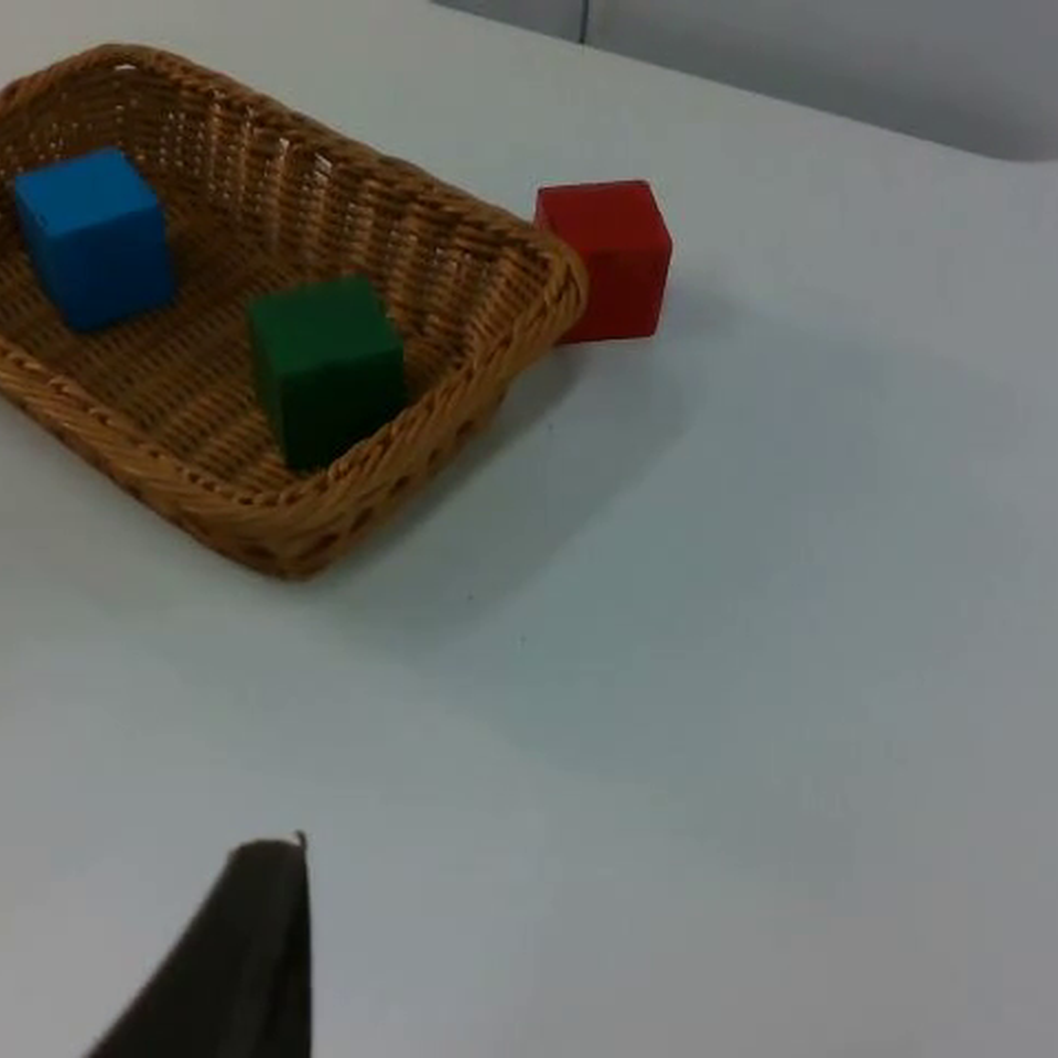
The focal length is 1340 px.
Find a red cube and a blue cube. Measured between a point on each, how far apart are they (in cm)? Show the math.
Red cube: at (611, 221), depth ≈ 56.8 cm
Blue cube: at (91, 214), depth ≈ 55.8 cm
Offset in the image plane ≈ 21.7 cm
Depth offset = 56.8 − 55.8 = 1.0 cm
Distance = √(offset in the image plane² + depth offset²) = √(21.7² + 1.0²) = 21.7 cm
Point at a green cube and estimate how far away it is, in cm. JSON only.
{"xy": [331, 380], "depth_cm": 49.6}
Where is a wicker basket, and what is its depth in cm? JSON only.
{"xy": [276, 203], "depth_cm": 61.4}
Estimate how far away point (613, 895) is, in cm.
42.1
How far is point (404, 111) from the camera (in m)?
0.721
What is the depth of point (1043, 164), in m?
0.679
